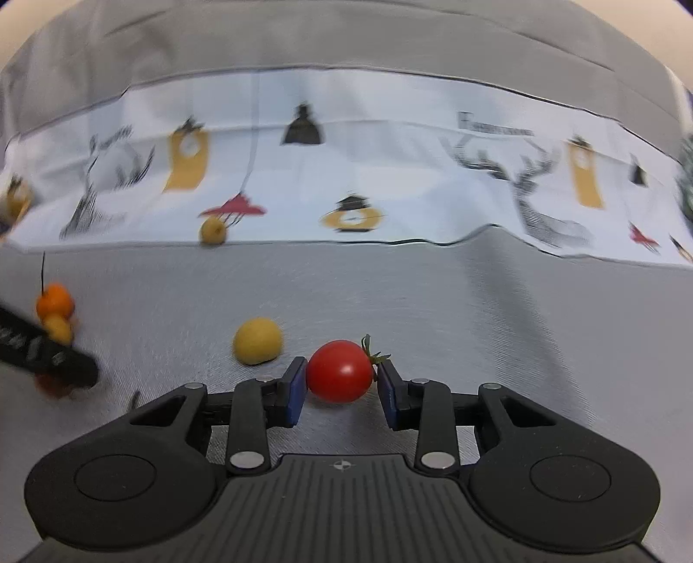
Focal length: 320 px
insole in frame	No.
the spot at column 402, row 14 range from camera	0.360 m.
